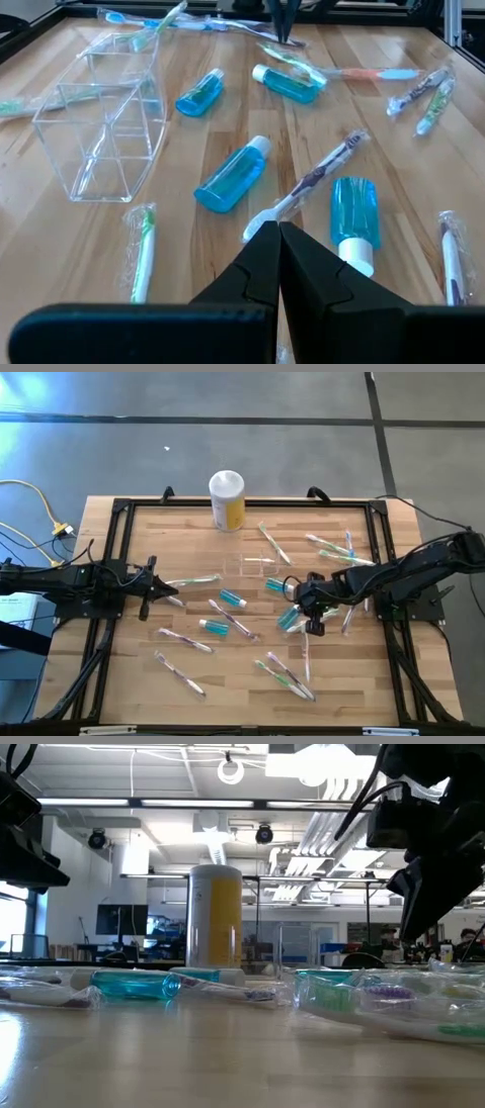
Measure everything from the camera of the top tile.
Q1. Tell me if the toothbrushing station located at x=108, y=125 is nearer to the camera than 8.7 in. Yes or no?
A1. No

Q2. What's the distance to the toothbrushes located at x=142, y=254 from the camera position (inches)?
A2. Roughly 9.5 in from the viewpoint.

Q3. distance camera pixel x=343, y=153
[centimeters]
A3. It's about 33.7 cm away.

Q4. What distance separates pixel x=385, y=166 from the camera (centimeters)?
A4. The camera is 33.0 cm from pixel x=385, y=166.

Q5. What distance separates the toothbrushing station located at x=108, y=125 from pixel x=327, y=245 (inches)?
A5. Straight line: 10.7 in.

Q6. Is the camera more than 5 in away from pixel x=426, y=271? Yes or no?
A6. Yes

